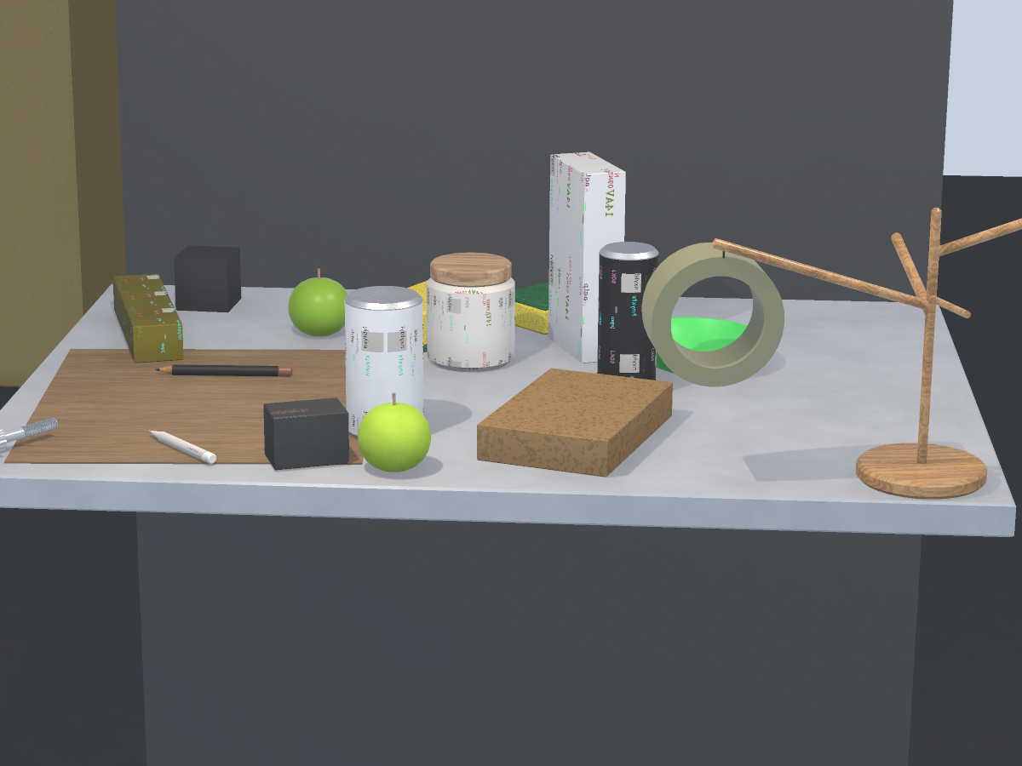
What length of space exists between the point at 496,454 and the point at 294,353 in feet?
1.205

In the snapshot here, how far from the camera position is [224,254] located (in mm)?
2459

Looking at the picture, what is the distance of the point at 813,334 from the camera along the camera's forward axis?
2.388m

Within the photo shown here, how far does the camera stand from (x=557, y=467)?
199.1 cm

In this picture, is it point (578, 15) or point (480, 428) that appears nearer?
point (480, 428)

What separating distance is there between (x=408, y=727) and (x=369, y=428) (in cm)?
92.5

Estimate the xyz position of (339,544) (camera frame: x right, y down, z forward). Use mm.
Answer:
(-195, 183, 2754)

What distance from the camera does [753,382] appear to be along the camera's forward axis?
7.322 feet

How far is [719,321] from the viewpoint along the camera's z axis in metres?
2.325

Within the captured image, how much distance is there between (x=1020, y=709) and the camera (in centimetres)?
331.8

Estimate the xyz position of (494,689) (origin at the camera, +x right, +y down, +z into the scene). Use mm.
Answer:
(-19, 354, 2794)

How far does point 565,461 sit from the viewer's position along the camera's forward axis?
1987 mm

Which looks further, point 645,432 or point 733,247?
point 645,432

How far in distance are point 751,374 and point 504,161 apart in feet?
2.436

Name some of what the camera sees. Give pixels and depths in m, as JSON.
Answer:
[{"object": "box", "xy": [306, 433], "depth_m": 1.983}]

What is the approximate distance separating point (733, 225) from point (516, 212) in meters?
0.235

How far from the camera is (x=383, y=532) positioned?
2.746m

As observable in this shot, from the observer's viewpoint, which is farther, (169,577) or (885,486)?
(169,577)
